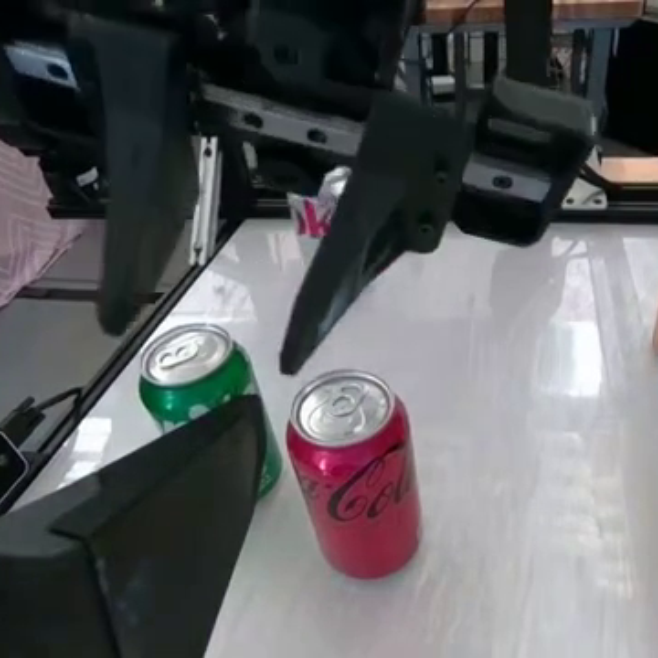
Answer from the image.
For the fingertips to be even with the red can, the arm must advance 15.4cm.
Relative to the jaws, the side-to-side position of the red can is 4.0cm to the left.
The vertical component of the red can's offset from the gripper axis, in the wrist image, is 11.3cm down.
